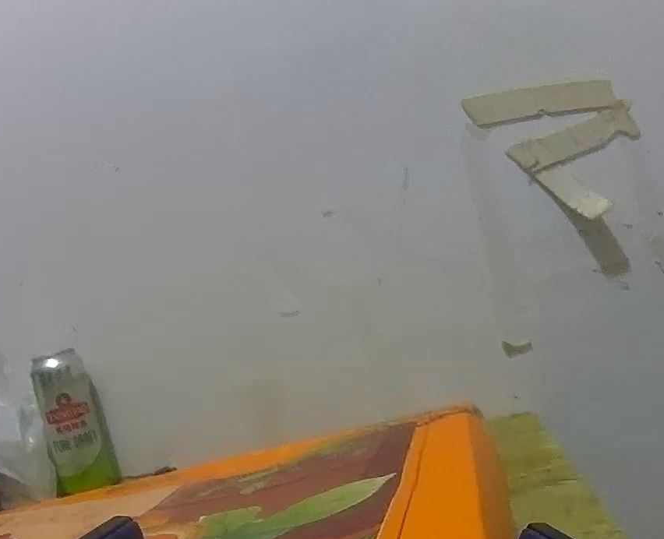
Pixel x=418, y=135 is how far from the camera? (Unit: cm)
57.4
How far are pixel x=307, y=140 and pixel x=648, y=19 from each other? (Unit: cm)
40.3
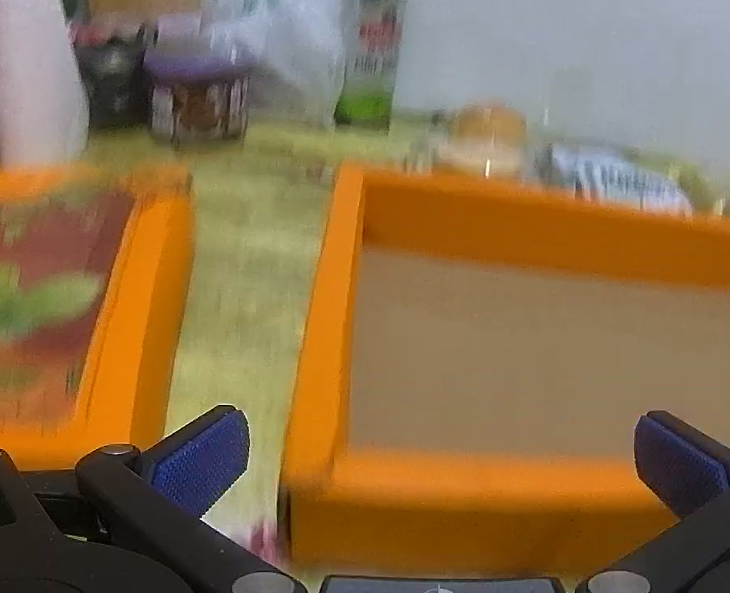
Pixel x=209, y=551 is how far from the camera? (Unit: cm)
7.2
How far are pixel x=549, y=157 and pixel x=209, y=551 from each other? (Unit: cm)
49.6
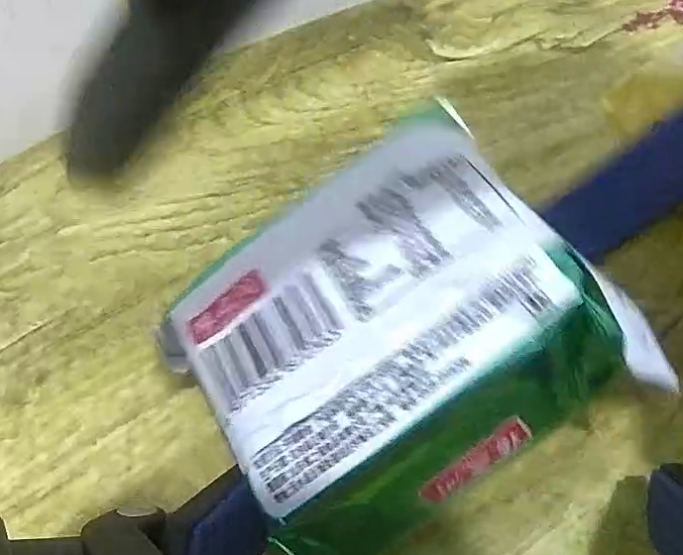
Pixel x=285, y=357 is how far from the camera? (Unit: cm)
14.7
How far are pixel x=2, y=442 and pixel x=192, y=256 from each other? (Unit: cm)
7.6
